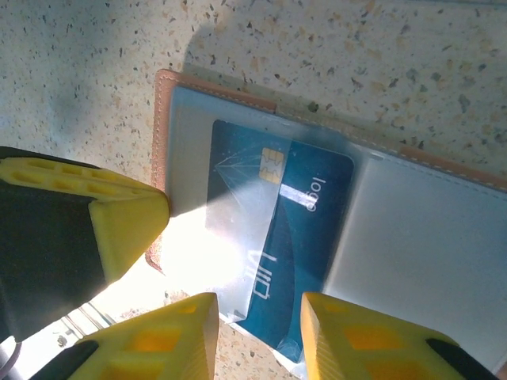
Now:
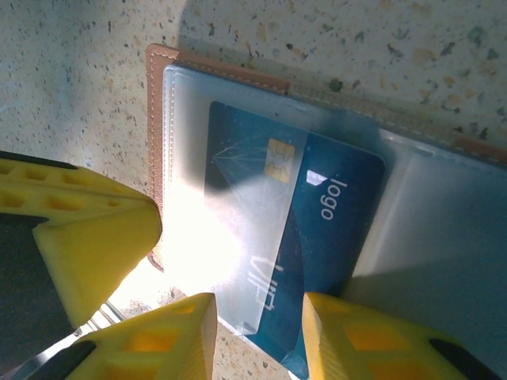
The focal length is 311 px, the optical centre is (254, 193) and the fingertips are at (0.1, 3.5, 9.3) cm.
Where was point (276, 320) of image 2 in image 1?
[271, 308]
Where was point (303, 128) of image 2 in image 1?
[288, 140]
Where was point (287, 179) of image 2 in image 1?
[278, 180]
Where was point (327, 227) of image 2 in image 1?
[312, 219]
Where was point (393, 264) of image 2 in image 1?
[363, 248]
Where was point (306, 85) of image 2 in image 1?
[290, 106]
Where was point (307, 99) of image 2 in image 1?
[291, 117]
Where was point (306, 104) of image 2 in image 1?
[290, 121]
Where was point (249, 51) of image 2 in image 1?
[244, 78]
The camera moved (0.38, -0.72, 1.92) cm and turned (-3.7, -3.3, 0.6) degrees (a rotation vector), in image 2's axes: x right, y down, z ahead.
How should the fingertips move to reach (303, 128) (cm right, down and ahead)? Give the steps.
Match in image 1: (288, 140)
Lens distortion: small
Without the rotation = (288, 140) rotated by (3.7, 3.3, -0.6) degrees = (306, 118)
Parallax in y = 118 - 128 = -10 px
Pixels from centre = 118 - 193 = -75 px
Depth = (focal length × move down - pixels from centre × move ahead) / parallax = (311 × (-0.72) - (-75) × 1.92) / (-10) = (-223.92 - (-144)) / (-10) = -79.92 / (-10) = 8.0 cm
Right of the camera = (x - centre x) × depth / focal length = (303 - 254) × 8.0 / 311 = 1.3 cm
Down from the camera = (y - centre y) × depth / focal length = (128 - 193) × 8.0 / 311 = -1.7 cm
From the fingertips = (right, down, depth) - fingertips = (1.3, -1.7, 8.0) - (0.1, 3.5, 9.3) = (1.2, -5.2, -1.3) cm
If I closed now, would that point be between the fingertips? no
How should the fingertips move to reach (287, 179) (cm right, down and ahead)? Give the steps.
Match in image 1: (278, 180)
Lens distortion: small
Without the rotation = (278, 180) rotated by (3.7, 3.3, -0.6) degrees = (296, 159)
Parallax in y = 159 - 179 = -20 px
Pixels from centre = 159 - 193 = -34 px
Depth = (focal length × move down - pixels from centre × move ahead) / parallax = (311 × (-0.72) - (-34) × 1.92) / (-20) = (-223.92 - (-65.28)) / (-20) = -158.64 / (-20) = 7.9 cm
Right of the camera = (x - centre x) × depth / focal length = (287 - 254) × 7.9 / 311 = 0.8 cm
Down from the camera = (y - centre y) × depth / focal length = (179 - 193) × 7.9 / 311 = -0.4 cm
From the fingertips = (right, down, depth) - fingertips = (0.8, -0.4, 7.9) - (0.1, 3.5, 9.3) = (0.7, -3.9, -1.4) cm
If I closed now, would that point be between the fingertips? no
